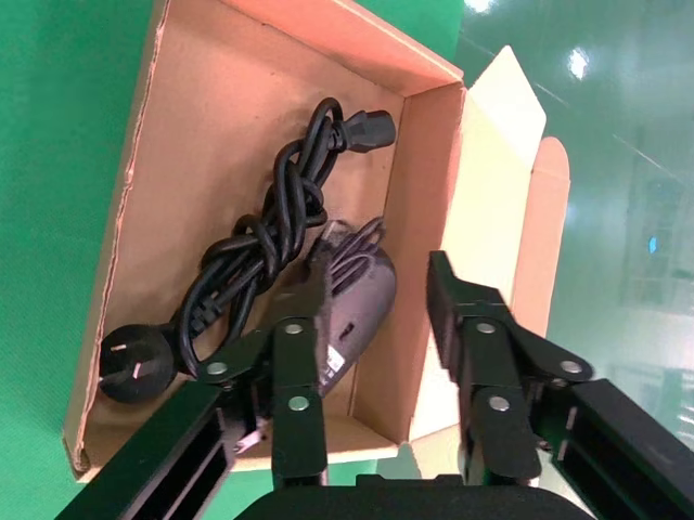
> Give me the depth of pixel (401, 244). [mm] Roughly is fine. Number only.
326
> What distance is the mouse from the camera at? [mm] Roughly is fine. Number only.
295
